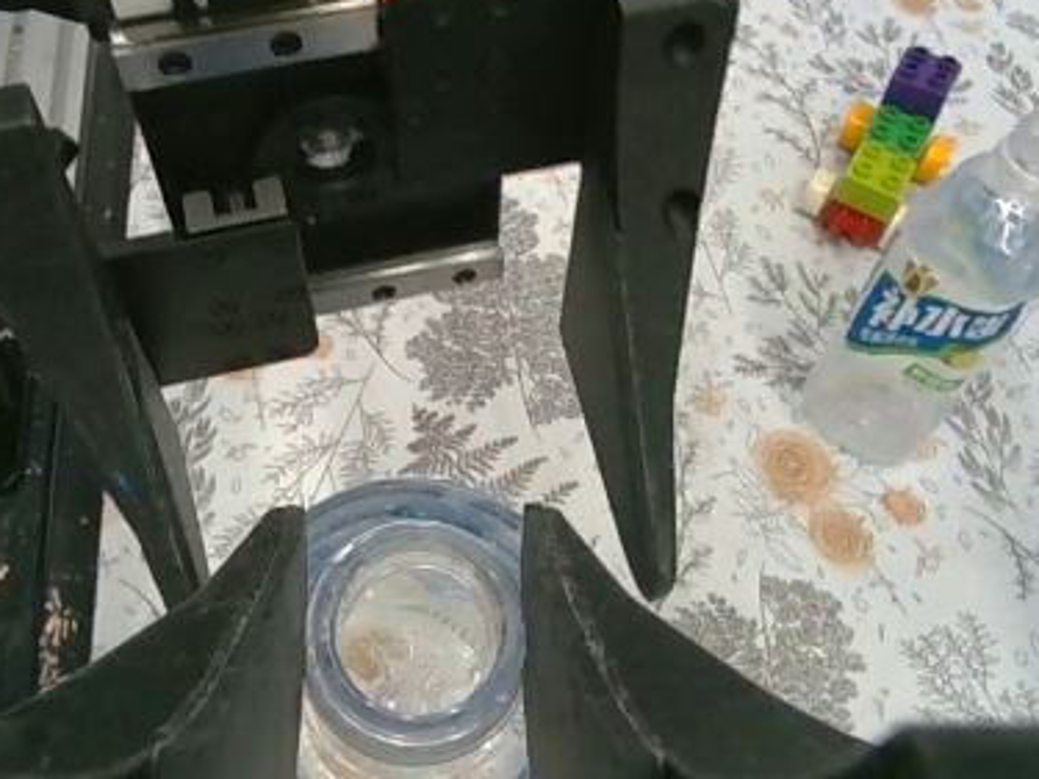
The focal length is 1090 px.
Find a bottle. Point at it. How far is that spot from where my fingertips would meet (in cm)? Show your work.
Where the fingertips would meet: pixel (420, 532), depth ≈ 14.9 cm
Bottle: pixel (987, 242), depth ≈ 41.6 cm
Forward = object depth - fingertip depth = 41.6 - 14.9 = 26.7 cm
Right of the fingertips ≈ 21.6 cm
Down from the fingertips ≈ -7.7 cm
Total distance = sqrt(forward^2 + right^2 + down^2) = sqrt(26.7^2 + 21.6^2 + (-7.7)^2) = 35.2 cm
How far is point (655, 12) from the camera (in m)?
0.183
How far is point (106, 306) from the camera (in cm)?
19.8
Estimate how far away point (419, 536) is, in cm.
16.9
